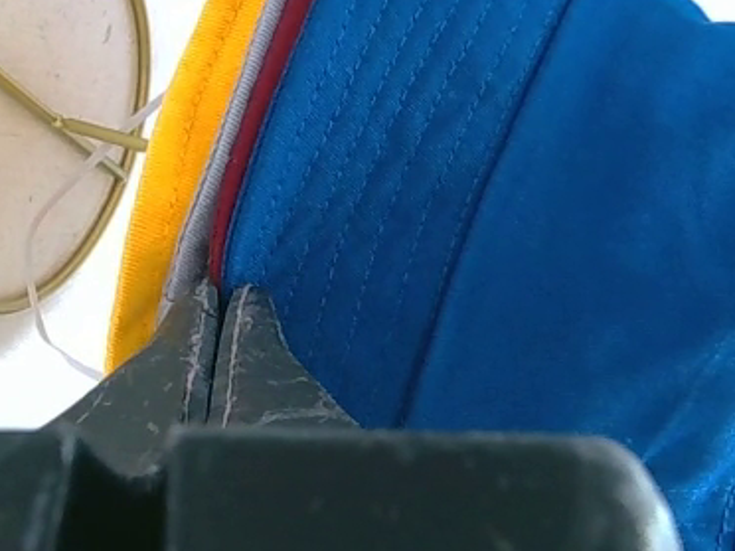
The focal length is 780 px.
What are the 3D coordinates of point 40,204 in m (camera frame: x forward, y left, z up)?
(0.277, 0.123, 0.026)

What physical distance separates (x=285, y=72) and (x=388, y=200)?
4.2 centimetres

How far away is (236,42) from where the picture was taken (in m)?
0.125

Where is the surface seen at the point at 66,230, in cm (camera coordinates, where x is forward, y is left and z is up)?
(30.2, 12.2, 1.8)

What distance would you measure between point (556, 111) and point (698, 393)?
7.3 cm

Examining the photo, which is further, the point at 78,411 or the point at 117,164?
the point at 117,164

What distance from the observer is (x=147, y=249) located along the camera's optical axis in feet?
0.414

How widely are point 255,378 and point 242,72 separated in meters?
0.055

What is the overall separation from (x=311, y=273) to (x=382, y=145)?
0.031 meters

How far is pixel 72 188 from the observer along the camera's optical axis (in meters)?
0.294

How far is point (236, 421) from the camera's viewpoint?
0.081m

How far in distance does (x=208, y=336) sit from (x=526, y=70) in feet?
0.380

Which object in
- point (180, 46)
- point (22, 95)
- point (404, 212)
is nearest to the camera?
point (404, 212)

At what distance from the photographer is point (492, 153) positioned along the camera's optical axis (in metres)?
0.185

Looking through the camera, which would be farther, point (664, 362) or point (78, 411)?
point (664, 362)

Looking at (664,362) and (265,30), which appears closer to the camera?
(265,30)

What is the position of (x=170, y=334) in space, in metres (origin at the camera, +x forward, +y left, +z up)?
(0.111, 0.029, -0.009)

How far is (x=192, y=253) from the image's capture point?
4.99 inches

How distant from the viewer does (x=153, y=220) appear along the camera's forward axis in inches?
4.95

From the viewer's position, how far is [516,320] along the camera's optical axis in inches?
7.24

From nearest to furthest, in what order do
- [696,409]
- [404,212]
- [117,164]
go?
[404,212] < [696,409] < [117,164]

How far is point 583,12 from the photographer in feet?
0.654

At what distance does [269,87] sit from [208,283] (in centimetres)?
3.5
